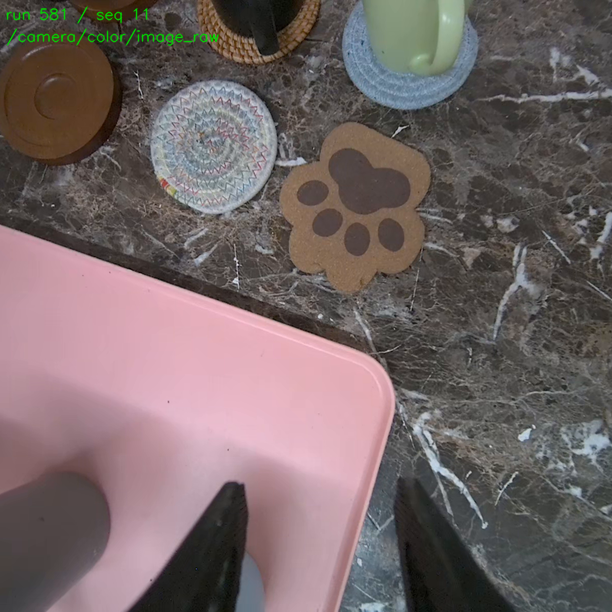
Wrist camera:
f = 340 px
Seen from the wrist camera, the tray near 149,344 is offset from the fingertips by 13.4 cm to the left.
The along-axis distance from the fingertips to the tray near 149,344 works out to 17.1 cm.
